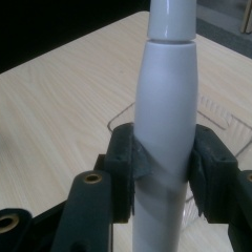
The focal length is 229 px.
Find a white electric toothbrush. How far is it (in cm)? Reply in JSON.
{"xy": [167, 120], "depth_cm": 8.1}
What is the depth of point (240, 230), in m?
0.067
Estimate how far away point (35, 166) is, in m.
0.327
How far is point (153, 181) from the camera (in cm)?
9.0
